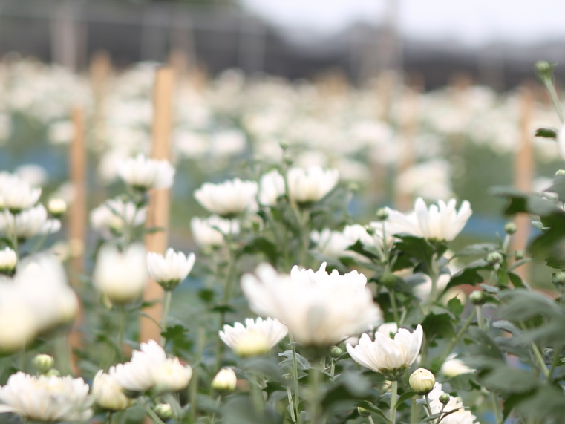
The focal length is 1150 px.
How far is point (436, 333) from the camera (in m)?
2.011
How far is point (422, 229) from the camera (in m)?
1.976
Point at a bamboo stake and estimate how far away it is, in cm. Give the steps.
Location: (158, 200)
Endpoints: (152, 339), (166, 65)
Span in pixels = √((166 - 152)² + (339 - 65)²) = 274 px
Real span ≈ 63.7 cm
Distance from the camera = focal length · real span / span in pixels = 1150 · 63.7 / 274 = 267.4 cm
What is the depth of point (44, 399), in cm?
172.2
